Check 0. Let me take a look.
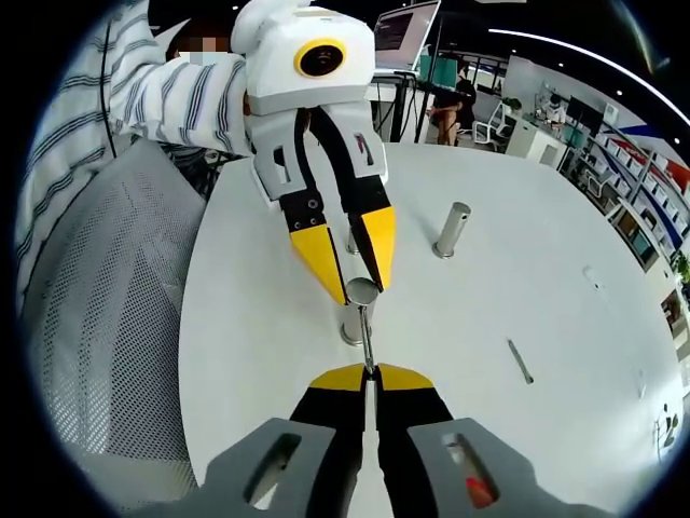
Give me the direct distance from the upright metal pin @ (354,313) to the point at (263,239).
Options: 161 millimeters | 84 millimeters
161 millimeters

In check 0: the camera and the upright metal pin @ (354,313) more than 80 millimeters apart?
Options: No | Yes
Yes

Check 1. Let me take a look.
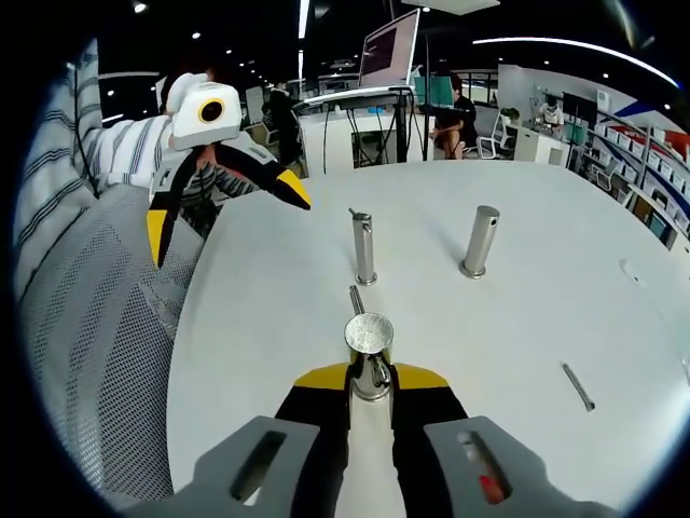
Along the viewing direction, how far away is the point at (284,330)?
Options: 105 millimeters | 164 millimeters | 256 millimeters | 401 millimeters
164 millimeters

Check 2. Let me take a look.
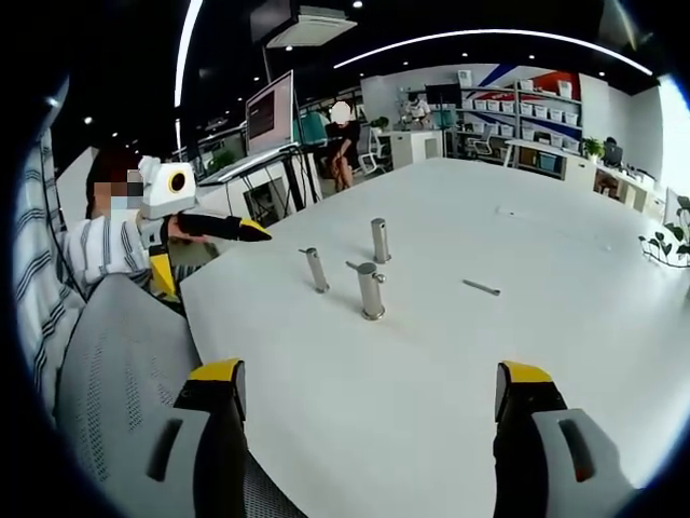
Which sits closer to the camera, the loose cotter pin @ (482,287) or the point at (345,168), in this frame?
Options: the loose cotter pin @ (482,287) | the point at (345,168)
the loose cotter pin @ (482,287)

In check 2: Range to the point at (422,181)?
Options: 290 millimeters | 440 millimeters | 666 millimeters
666 millimeters

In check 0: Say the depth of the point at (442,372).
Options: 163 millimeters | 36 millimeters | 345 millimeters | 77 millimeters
163 millimeters

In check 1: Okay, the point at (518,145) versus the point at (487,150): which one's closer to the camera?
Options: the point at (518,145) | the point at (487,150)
the point at (487,150)

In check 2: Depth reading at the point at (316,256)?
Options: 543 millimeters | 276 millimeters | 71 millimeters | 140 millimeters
276 millimeters

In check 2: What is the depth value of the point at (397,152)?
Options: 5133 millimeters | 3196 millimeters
3196 millimeters

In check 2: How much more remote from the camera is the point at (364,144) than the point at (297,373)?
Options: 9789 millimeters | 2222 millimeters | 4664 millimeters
2222 millimeters

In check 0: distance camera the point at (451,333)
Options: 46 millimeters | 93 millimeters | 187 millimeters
187 millimeters

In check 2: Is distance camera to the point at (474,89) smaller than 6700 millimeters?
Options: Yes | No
Yes

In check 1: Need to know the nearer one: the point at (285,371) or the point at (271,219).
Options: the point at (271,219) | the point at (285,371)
the point at (285,371)

